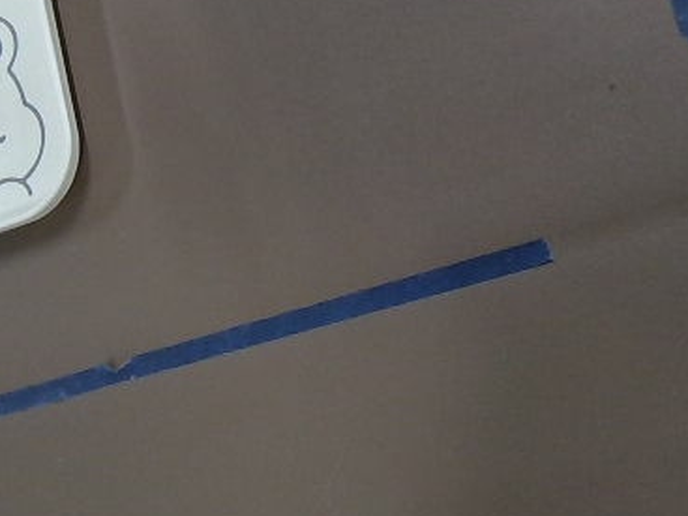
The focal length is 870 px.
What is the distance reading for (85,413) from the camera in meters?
0.39

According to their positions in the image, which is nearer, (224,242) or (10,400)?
(224,242)

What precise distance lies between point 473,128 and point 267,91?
9.1 cm

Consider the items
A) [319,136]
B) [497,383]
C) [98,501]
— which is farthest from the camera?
[98,501]

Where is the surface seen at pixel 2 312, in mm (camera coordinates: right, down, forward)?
(-157, 25, 410)

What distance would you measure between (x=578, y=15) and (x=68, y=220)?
0.783ft

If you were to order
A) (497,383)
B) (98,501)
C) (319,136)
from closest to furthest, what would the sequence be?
(497,383) < (319,136) < (98,501)

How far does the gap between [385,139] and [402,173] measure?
1.6 cm

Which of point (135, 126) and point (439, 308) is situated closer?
point (439, 308)

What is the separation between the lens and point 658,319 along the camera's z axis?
31.0 cm

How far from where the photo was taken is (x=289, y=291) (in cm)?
36.1

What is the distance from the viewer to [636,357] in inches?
12.29

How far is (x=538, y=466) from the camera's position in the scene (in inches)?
12.72

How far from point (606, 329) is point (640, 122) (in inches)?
3.05

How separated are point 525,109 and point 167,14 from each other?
0.17 metres

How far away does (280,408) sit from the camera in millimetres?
360

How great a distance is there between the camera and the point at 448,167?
339mm

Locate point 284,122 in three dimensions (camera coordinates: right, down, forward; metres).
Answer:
(-0.025, -0.057, 0.365)

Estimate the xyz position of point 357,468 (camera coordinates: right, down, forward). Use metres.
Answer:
(0.005, 0.084, 0.347)

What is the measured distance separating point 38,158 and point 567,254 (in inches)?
9.51

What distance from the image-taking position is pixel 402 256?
0.34m

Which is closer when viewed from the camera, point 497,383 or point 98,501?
point 497,383

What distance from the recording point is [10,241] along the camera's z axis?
0.41 metres
